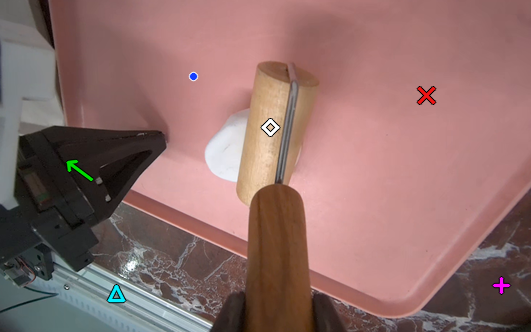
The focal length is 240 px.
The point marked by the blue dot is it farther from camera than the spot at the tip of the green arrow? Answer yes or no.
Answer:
yes
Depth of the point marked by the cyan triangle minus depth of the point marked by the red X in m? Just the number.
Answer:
0.227
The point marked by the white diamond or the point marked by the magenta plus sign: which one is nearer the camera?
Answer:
point marked by the white diamond
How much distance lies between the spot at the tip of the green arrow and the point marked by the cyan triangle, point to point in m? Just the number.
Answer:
0.300
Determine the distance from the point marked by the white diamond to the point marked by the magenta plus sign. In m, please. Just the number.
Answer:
0.243
